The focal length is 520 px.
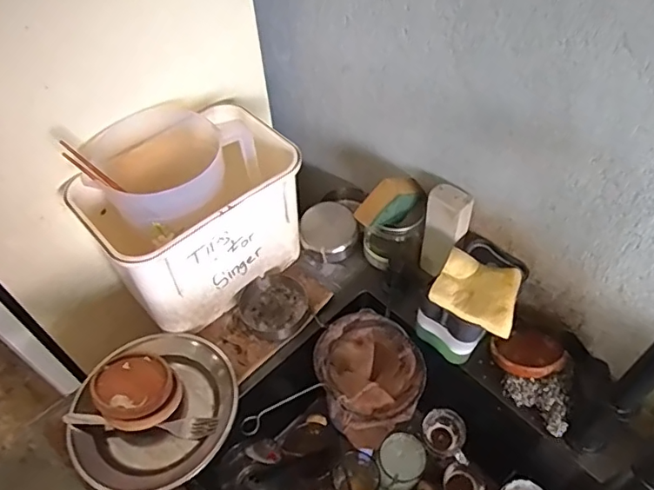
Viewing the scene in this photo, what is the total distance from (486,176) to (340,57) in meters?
0.28

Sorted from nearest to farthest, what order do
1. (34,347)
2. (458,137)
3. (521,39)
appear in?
(521,39), (458,137), (34,347)

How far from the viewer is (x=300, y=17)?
771 millimetres

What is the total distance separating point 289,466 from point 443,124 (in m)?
0.58

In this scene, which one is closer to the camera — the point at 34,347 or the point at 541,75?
the point at 541,75

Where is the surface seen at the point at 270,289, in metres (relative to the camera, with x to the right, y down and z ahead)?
(-0.089, 0.070, 0.815)

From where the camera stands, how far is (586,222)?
59.7cm

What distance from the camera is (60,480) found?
1.59 meters

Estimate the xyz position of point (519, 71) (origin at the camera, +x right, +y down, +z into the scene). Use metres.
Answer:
(0.201, -0.181, 0.547)

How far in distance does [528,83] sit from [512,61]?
0.094 feet

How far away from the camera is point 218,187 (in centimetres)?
69.4

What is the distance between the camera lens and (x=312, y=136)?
0.94 metres

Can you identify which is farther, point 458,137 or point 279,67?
point 279,67

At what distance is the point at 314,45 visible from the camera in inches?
31.26

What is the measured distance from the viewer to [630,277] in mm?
599

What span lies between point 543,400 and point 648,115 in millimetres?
377

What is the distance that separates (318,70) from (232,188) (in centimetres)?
25.3

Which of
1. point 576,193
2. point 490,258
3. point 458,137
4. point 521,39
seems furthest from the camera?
point 490,258

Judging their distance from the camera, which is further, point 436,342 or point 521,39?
point 436,342

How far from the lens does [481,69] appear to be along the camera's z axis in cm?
58.0

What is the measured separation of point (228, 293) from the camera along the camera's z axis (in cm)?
77.1

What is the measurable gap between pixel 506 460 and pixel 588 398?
214mm

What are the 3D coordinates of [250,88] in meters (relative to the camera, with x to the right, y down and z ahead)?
(-0.120, -0.245, 0.819)
